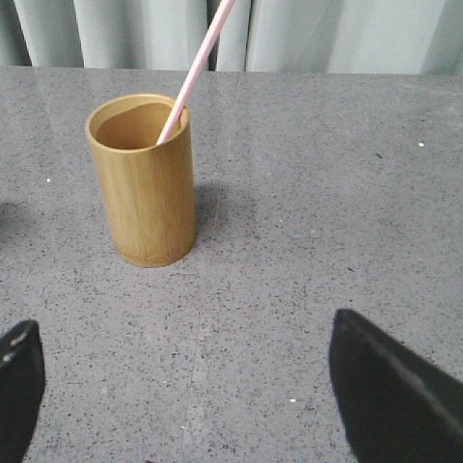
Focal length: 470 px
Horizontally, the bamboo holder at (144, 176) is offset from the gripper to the left.
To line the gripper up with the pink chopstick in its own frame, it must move 5.4 centimeters up.
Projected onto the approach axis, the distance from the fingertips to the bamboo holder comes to 23.5 centimeters.
